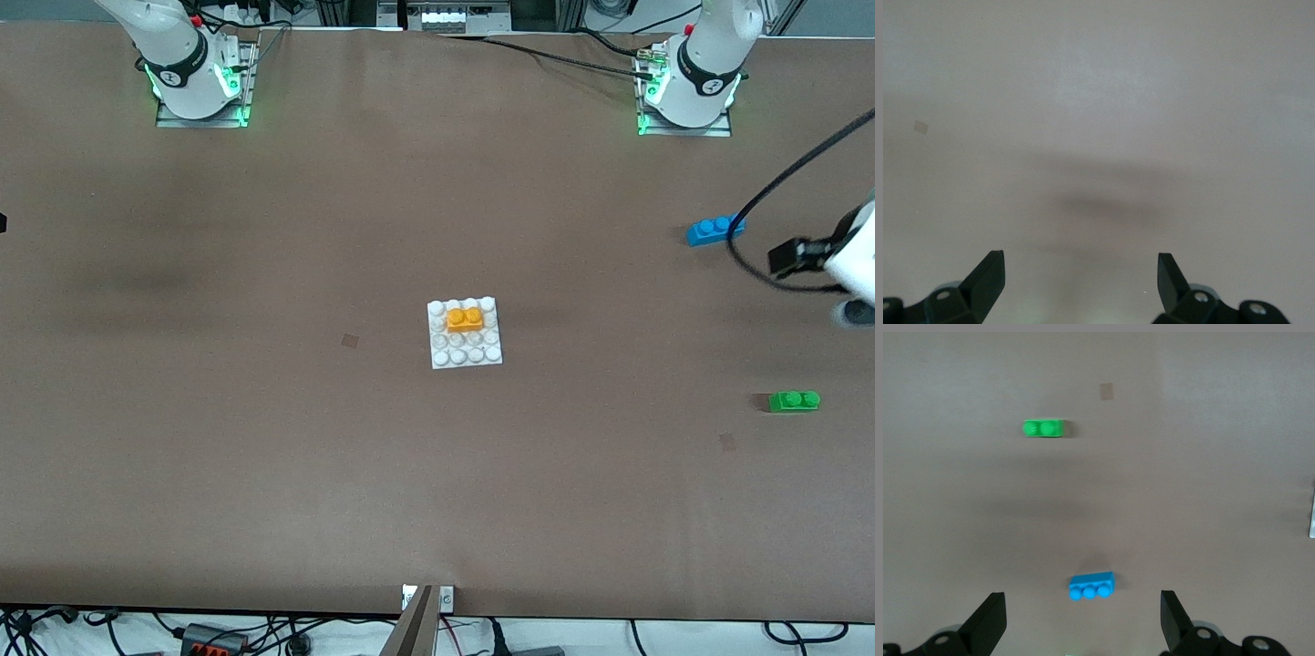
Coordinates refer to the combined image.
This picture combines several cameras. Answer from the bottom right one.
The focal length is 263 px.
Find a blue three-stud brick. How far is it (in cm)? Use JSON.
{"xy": [1092, 586], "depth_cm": 55.8}
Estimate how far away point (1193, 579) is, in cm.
56.4
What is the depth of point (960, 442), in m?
0.553
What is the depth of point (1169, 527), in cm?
53.9
